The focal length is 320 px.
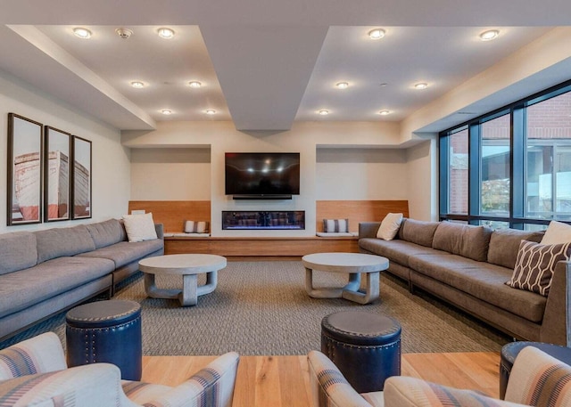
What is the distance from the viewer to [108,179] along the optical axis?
581cm

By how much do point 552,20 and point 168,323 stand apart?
3.95 m

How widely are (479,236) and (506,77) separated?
1.78 metres

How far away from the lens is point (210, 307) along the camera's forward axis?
11.1 feet

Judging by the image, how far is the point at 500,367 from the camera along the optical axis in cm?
145

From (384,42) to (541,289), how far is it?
2.49 meters

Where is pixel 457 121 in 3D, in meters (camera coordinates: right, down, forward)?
(2.72, -1.30, 5.13)

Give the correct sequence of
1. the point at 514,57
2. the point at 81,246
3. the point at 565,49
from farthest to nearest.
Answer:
the point at 81,246 → the point at 514,57 → the point at 565,49

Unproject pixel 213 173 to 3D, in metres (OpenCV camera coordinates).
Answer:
(-1.40, -0.59, 6.31)

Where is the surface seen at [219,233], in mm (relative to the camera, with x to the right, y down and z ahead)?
(-1285, 586, 6258)

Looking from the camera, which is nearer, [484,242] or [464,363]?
[464,363]

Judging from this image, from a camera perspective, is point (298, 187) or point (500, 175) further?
point (298, 187)

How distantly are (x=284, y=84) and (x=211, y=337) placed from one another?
2.78 meters

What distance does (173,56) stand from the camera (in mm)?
3469

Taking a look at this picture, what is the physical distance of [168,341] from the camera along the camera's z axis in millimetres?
2572

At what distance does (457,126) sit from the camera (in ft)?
17.7

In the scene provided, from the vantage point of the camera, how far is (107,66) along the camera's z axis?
12.2ft

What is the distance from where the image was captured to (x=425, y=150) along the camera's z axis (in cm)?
621

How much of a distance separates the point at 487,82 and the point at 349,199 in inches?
141

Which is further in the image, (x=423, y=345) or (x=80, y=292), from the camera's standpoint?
(x=80, y=292)

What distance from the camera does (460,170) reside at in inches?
218

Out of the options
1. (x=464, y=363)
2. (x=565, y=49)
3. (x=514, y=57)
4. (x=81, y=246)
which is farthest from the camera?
(x=81, y=246)

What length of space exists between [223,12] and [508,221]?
4277 mm
